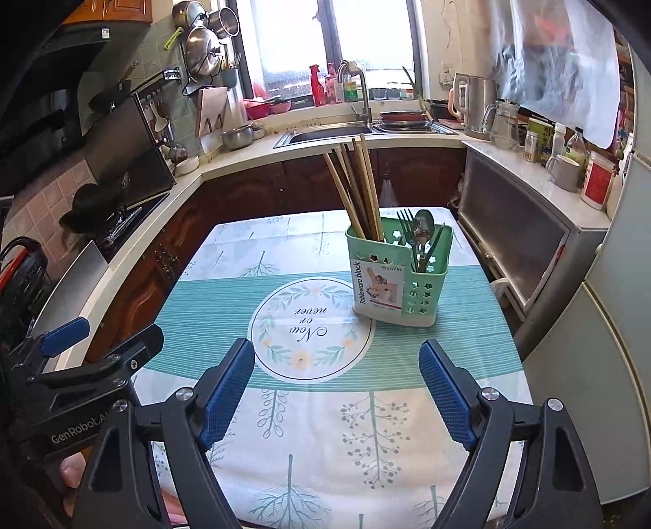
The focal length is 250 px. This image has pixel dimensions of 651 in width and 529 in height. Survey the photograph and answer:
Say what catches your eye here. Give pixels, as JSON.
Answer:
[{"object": "spoon", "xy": [421, 236]}, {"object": "cabinet", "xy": [517, 252]}, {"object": "mint-green utensil holder", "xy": [397, 281]}, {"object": "round printed emblem", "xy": [311, 326]}]

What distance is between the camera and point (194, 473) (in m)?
0.036
